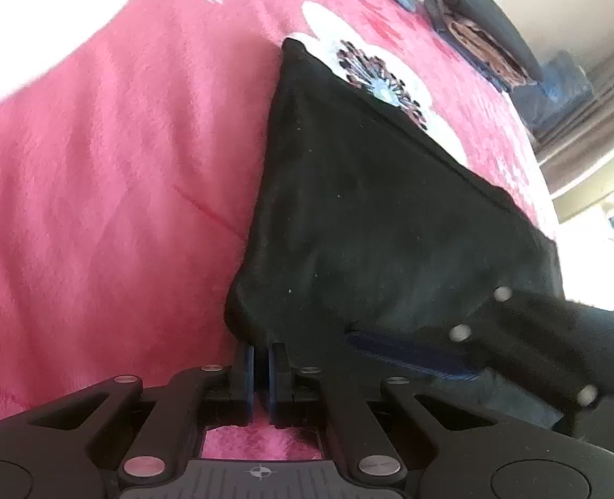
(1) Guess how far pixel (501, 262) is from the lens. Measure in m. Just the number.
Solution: 0.372
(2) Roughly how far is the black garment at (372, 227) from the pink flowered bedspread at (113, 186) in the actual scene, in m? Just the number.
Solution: 0.163
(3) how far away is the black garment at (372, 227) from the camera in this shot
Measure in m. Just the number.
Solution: 0.262
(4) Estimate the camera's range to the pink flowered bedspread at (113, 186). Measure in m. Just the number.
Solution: 0.169
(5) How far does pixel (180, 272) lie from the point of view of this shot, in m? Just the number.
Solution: 0.175
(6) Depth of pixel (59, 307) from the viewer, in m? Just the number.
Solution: 0.136
